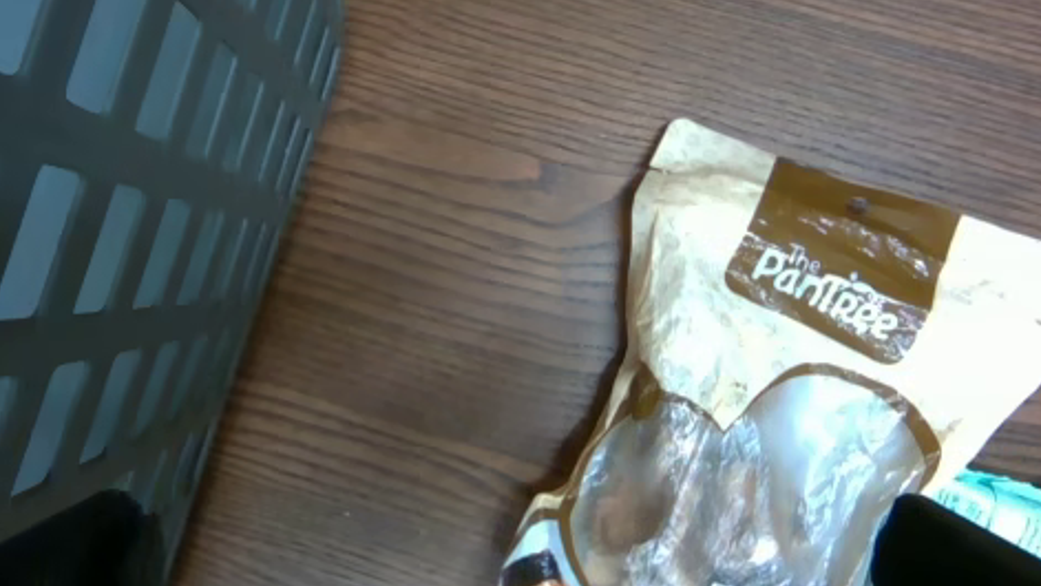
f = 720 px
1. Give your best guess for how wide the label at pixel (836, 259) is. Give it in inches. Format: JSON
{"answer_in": 2.8}
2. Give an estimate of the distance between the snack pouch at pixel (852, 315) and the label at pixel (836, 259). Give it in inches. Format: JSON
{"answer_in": 0.8}
